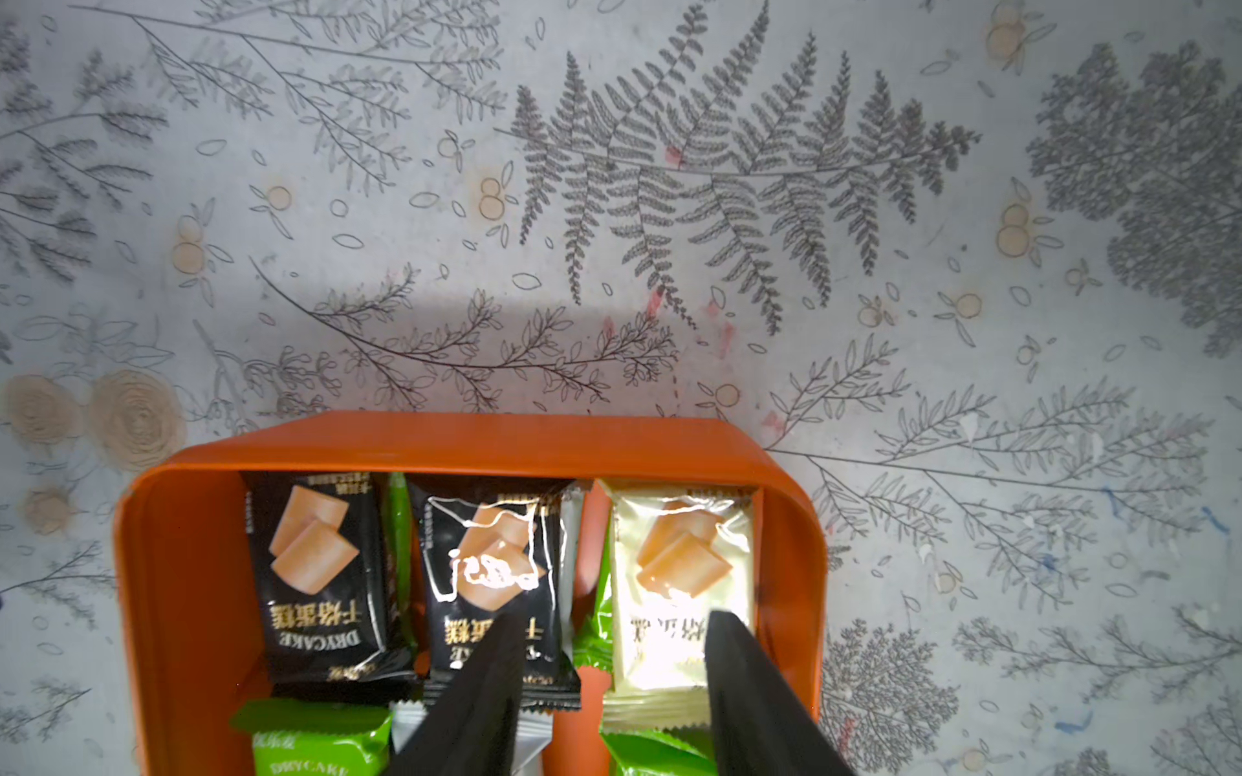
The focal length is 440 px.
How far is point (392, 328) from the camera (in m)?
0.162
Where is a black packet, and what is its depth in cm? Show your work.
Pixel: (489, 521)
Endpoints: (426, 595), (558, 589)
Span in pixels = √((558 − 426)² + (595 − 589)²) = 132 px
True span ≈ 4.2 cm
Distance = focal length × true span ÷ span in pixels = 440 × 4.2 ÷ 132 = 14.0 cm
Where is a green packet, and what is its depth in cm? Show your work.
Pixel: (304, 736)
Endpoints: (251, 737), (389, 737)
Span in pixels = 389 − 251 = 138 px
True span ≈ 4.3 cm
Distance = focal length × true span ÷ span in pixels = 440 × 4.3 ÷ 138 = 13.7 cm
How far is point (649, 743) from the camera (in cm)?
14.3
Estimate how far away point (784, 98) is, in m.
0.147
